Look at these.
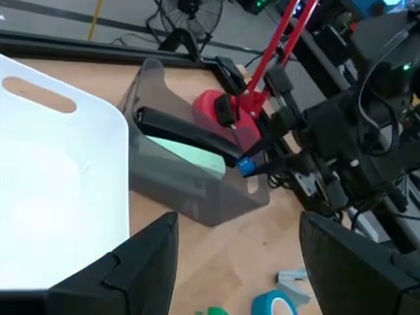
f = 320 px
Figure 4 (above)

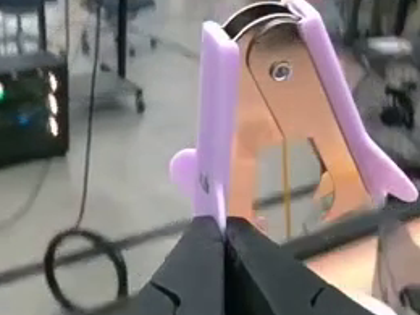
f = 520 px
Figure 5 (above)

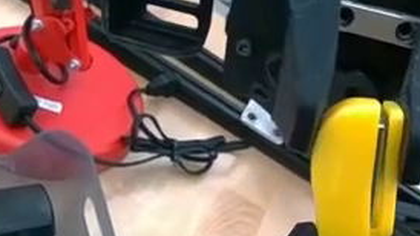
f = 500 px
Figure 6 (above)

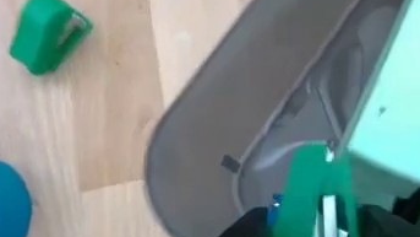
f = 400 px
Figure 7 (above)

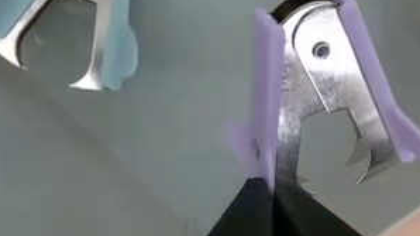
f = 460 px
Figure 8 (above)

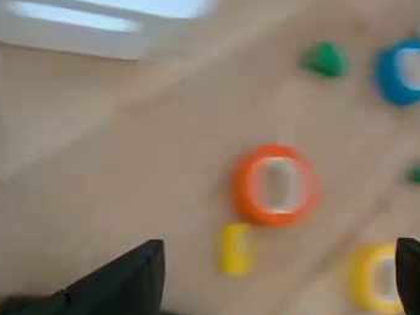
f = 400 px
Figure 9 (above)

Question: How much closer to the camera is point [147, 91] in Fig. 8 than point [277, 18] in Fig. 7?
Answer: 3.0 centimetres

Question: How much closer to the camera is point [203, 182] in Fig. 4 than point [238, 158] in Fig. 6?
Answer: 15.8 centimetres

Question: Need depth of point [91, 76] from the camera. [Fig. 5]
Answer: 351.8 centimetres

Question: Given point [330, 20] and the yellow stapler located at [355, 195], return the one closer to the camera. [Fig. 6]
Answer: the yellow stapler located at [355, 195]

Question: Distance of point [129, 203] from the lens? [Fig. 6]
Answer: 41.5 centimetres

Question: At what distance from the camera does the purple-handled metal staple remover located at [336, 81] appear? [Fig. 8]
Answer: 11.3 centimetres

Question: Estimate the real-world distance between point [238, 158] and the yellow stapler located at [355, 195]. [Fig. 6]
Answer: 40.7 centimetres

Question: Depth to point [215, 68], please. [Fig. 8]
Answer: 17.7 centimetres

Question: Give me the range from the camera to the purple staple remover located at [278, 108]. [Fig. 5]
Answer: 12.3 centimetres

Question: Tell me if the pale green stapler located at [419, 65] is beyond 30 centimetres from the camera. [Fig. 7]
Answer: no

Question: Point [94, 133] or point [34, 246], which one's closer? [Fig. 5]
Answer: point [34, 246]

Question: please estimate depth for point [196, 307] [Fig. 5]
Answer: 6.9 centimetres

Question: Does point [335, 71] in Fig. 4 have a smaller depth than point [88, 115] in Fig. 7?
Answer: no

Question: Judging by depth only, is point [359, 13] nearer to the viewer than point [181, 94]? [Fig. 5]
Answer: no

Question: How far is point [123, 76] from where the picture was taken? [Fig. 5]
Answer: 371.3 centimetres

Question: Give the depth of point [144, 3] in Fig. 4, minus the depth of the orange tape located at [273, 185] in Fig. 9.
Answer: 251.0 centimetres

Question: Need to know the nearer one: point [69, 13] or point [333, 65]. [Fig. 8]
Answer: point [333, 65]

